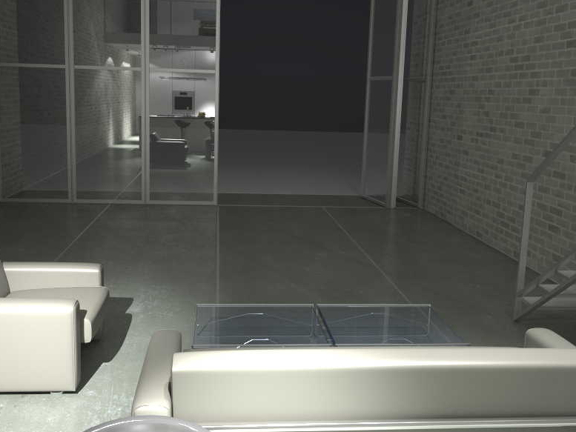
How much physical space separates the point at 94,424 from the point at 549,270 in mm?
3184

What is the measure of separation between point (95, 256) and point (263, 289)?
2.01 meters

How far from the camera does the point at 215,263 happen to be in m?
6.66

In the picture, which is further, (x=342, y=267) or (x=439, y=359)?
(x=342, y=267)

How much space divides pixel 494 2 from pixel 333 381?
6575 mm

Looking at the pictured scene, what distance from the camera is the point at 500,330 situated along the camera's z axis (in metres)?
5.01

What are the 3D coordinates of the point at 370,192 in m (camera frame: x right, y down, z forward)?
(1.37, -0.40, 10.98)

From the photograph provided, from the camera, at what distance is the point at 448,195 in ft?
30.5

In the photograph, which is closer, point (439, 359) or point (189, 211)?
point (439, 359)

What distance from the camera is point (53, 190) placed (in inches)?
385

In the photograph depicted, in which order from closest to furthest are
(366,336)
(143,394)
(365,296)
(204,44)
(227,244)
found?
(143,394)
(366,336)
(365,296)
(227,244)
(204,44)

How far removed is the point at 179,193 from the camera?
9.98 m

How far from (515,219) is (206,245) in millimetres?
3430

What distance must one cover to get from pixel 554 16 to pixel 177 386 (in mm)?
5599

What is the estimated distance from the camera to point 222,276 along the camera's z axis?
6213 millimetres

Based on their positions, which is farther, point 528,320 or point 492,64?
point 492,64

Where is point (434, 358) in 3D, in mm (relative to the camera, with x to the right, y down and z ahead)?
(578, 561, 2607)

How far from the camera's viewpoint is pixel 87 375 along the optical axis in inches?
156

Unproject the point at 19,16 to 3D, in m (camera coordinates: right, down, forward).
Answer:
(-3.82, -2.84, 9.28)

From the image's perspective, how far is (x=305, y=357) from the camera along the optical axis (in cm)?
256

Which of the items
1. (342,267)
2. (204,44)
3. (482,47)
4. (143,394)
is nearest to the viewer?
(143,394)

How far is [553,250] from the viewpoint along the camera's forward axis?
21.1 ft

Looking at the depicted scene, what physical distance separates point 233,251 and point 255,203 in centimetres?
325
